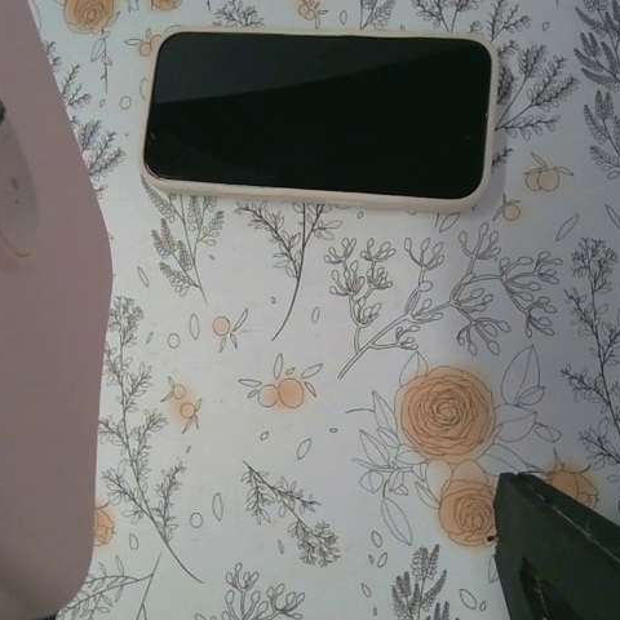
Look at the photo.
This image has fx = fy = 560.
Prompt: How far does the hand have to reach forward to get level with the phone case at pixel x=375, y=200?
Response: About 15.8 cm, forward only.

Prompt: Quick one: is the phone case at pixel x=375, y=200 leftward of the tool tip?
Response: nope

